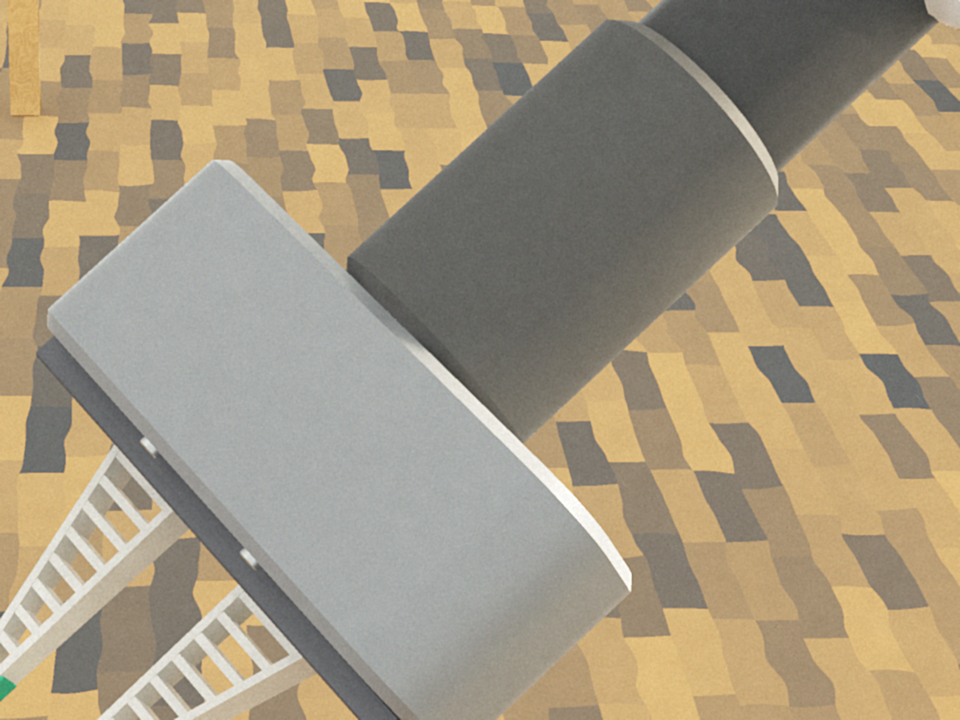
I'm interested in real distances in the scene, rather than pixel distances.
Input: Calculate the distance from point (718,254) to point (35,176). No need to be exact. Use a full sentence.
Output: In the real scene, point (718,254) and point (35,176) are separated by 317 centimeters, point to point.
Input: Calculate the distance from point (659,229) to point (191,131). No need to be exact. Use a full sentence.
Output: In the real scene, point (659,229) and point (191,131) are separated by 335 centimeters, point to point.
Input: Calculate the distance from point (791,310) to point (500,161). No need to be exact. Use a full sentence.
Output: In the real scene, point (791,310) and point (500,161) are separated by 284 centimeters, point to point.
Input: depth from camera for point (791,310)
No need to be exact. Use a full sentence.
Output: Measured from the camera, point (791,310) is 328 centimeters away.
